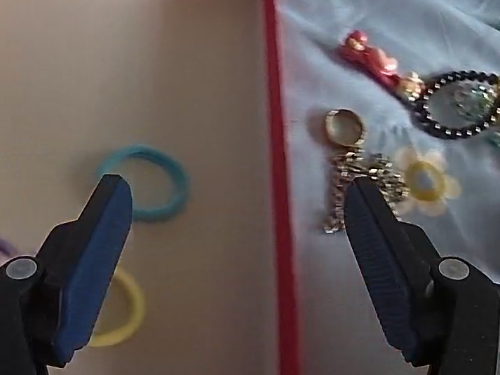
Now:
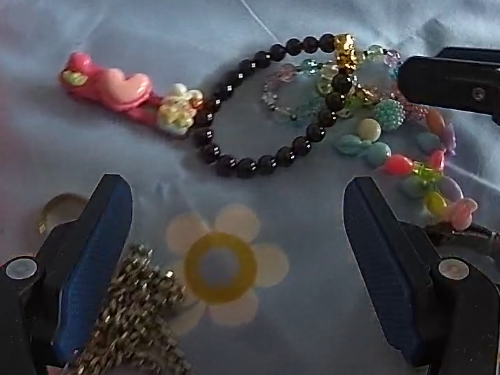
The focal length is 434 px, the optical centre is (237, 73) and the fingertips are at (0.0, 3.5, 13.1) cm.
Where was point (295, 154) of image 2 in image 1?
[470, 133]
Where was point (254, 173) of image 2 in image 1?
[446, 136]
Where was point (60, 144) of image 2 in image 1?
[337, 80]
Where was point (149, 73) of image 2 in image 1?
[396, 60]
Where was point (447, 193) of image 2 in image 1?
out of view
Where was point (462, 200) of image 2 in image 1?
out of view
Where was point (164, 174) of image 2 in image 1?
[398, 120]
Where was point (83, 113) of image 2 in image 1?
[349, 67]
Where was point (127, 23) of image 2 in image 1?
[379, 25]
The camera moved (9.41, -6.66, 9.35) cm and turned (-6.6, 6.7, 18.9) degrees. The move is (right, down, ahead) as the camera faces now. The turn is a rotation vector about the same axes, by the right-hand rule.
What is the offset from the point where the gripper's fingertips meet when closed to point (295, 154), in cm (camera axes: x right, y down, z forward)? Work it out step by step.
Match in image 1: (470, 133)
Lens distortion: significant, but it mostly cancels in the depth
With the camera's turn undone = (470, 133) rotated by (6.6, -6.7, -18.9) degrees = (407, 15)
Disparity in y = 15 - 154 = -139 px
Pixels from centre = 15 - 73 = -58 px
Depth = (focal length × move down - pixels from centre × move ahead) / disparity = (434 × (-6.66) - (-58) × 9.35) / (-139) = (-2890.44 - (-542.3)) / (-139) = -2348.14 / (-139) = 16.9 cm
Right of the camera = (x - centre x) × depth / focal length = (295 - 237) × 16.9 / 434 = 2.3 cm
Down from the camera = (y - centre y) × depth / focal length = (154 - 73) × 16.9 / 434 = 3.2 cm
Offset = (right, down, depth) - fingertips = (2.3, 3.2, 16.9) - (0.0, 3.5, 13.1) = (2.3, -0.3, 3.8) cm
Is that point where the fingertips would close? no
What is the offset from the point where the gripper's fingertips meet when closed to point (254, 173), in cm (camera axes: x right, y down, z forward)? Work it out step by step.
Match in image 1: (446, 136)
Lens distortion: significant, but it mostly cancels in the depth
With the camera's turn undone = (446, 136) rotated by (6.6, -6.7, -18.9) degrees = (388, 25)
Disparity in y = 25 - 173 = -148 px
Pixels from centre = 25 - 73 = -48 px
Depth = (focal length × move down - pixels from centre × move ahead) / disparity = (434 × (-6.66) - (-48) × 9.35) / (-148) = (-2890.44 - (-448.8)) / (-148) = -2441.64 / (-148) = 16.5 cm
Right of the camera = (x - centre x) × depth / focal length = (254 - 237) × 16.5 / 434 = 0.6 cm
Down from the camera = (y - centre y) × depth / focal length = (173 - 73) × 16.5 / 434 = 3.8 cm
Offset = (right, down, depth) - fingertips = (0.6, 3.8, 16.5) - (0.0, 3.5, 13.1) = (0.6, 0.3, 3.4) cm
Is that point where the fingertips would close? no
